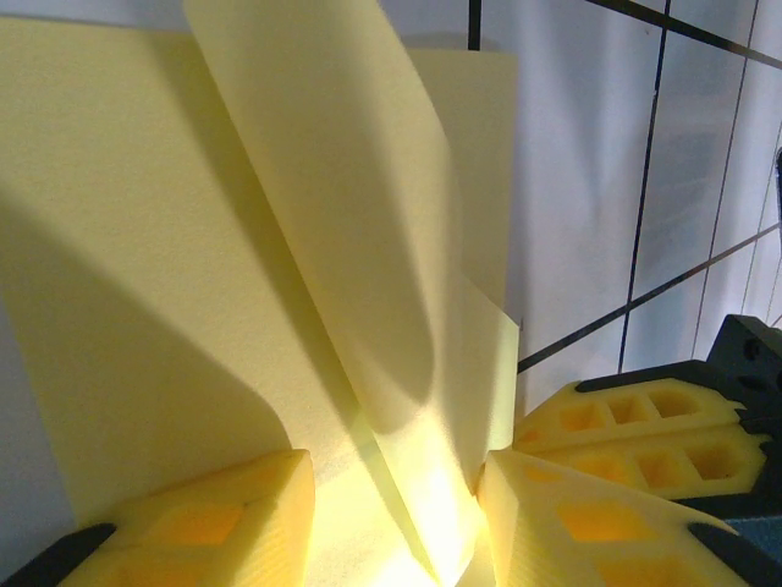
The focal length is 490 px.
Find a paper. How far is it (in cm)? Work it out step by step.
Pixel: (180, 357)
Endpoints: (32, 382), (295, 266)
Apparent size = √((295 − 32)² + (382 − 266)²) = 287 px
Actual size ≈ 4.0 cm
Distance from the camera = focal length × actual size / apparent size = 490 × 4.0 / 287 = 6.8 cm
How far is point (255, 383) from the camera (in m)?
0.083
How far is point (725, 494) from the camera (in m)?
0.100
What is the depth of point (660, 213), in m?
0.192
